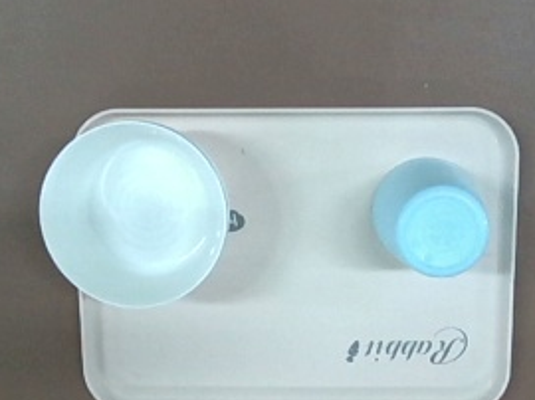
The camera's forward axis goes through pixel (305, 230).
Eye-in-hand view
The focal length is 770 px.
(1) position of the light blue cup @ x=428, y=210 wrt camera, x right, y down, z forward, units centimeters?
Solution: (7.3, -1.1, 45.2)
